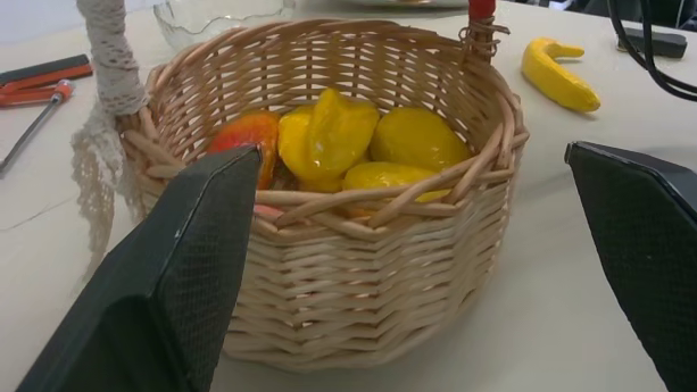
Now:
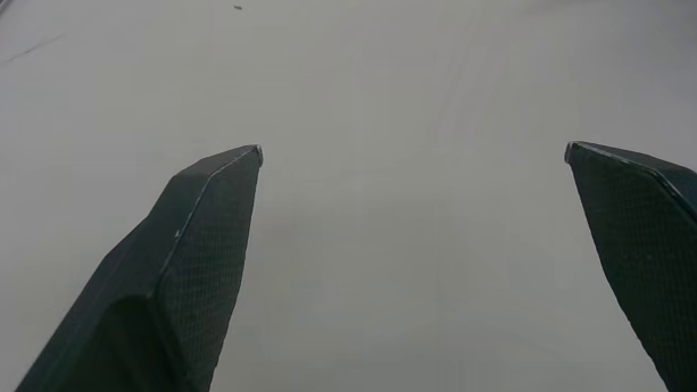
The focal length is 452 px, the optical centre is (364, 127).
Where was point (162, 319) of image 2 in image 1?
on the gripper
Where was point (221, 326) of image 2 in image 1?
on the gripper
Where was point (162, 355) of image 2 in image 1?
on the gripper
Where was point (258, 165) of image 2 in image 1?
on the gripper
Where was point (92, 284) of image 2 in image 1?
on the gripper
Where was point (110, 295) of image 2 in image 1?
on the gripper
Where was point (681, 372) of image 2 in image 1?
on the gripper
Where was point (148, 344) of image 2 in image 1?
on the gripper
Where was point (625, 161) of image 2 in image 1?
on the gripper
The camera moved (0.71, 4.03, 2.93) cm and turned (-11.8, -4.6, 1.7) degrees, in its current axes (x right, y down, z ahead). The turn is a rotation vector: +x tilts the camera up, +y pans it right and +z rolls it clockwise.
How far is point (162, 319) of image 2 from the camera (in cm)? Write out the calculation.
Same point in image 1: it moves with the camera, so can't triangulate
Estimated depth ≈ 5.8 cm
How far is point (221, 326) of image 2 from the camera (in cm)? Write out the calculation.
Same point in image 1: it moves with the camera, so can't triangulate
Estimated depth ≈ 7.4 cm
